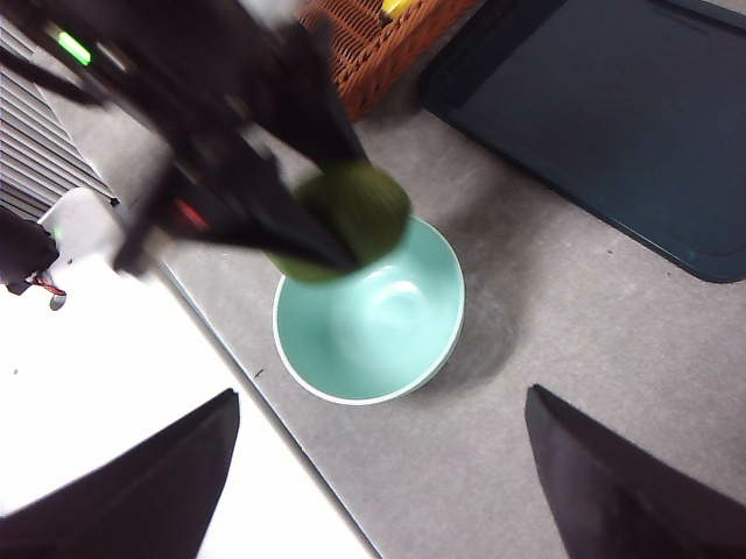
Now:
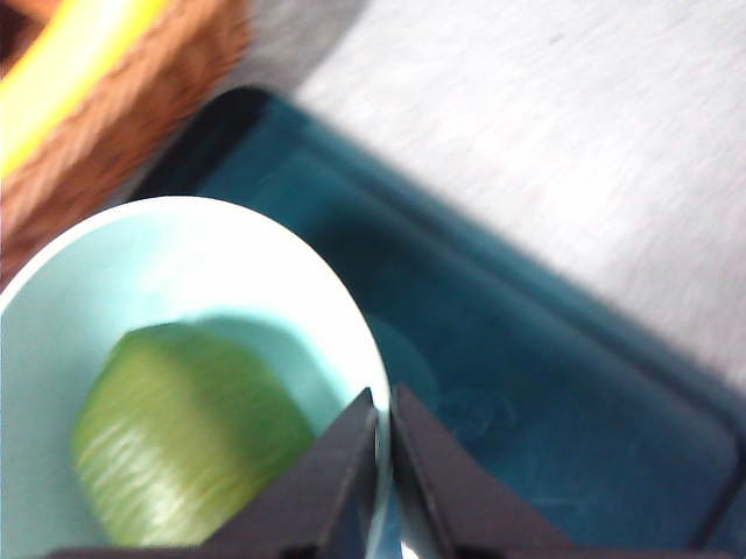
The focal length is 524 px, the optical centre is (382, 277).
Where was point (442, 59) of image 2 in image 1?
out of view
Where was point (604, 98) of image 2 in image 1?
out of view
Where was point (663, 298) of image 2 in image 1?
out of view
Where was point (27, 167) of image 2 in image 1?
out of view
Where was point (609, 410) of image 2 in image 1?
out of view
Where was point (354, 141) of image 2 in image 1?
out of view
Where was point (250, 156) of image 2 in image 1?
out of view
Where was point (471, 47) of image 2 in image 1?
out of view
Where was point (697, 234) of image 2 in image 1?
out of view
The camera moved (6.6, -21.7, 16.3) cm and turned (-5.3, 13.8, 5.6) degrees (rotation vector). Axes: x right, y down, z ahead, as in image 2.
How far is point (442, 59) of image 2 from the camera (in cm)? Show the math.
Same point in image 1: out of view, so can't triangulate
Estimated depth ≈ 23.5 cm
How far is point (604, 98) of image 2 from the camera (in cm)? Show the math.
Same point in image 1: out of view, so can't triangulate
Estimated depth ≈ 21.9 cm
